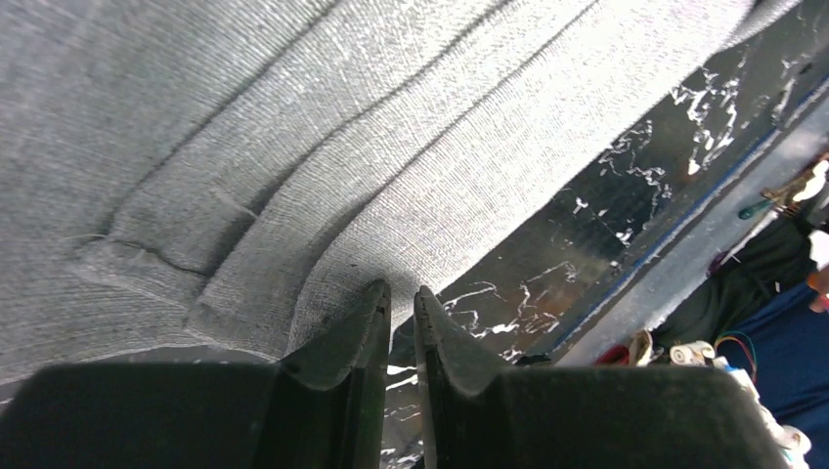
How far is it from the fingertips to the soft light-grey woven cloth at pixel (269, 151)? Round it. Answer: Around 3 inches
